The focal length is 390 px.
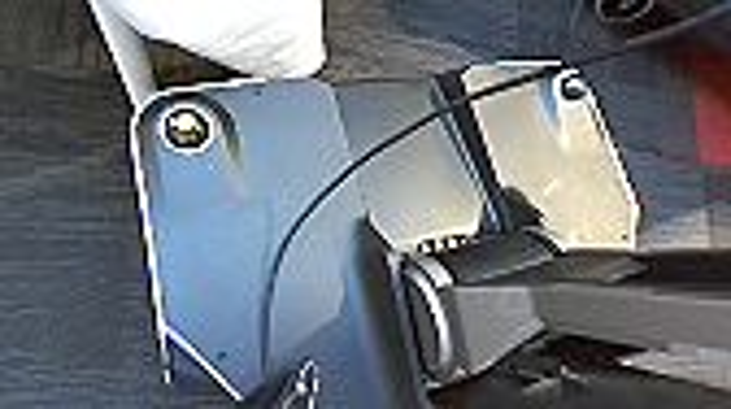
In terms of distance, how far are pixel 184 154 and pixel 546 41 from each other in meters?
0.995

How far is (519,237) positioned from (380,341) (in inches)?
7.23

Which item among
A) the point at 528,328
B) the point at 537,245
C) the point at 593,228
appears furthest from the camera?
the point at 593,228

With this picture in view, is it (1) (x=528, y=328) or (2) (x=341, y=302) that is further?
(2) (x=341, y=302)

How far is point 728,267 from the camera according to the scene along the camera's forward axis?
0.812 ft

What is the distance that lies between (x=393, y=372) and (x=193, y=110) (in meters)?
0.333

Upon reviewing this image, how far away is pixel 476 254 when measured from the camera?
387 millimetres

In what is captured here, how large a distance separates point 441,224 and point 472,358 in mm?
204

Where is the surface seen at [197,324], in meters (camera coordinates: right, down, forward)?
(-0.152, 0.102, 0.365)

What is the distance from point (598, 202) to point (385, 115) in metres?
0.332

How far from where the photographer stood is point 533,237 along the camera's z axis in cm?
42.0

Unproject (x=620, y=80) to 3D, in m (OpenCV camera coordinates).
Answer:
(0.743, -0.386, 1.110)

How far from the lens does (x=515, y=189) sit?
517mm

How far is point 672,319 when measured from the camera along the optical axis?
201 mm

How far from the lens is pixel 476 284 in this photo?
32.5 centimetres

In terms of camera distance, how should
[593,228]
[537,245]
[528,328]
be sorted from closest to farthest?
[528,328] < [537,245] < [593,228]

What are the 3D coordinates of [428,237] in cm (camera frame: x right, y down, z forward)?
(8.5, 2.7, 48.6)

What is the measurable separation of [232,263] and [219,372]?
0.101 meters

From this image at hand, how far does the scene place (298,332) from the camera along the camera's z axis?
0.392m

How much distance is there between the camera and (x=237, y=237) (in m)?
0.396

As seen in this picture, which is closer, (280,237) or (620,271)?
(620,271)

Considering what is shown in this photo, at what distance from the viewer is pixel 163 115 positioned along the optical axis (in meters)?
0.393
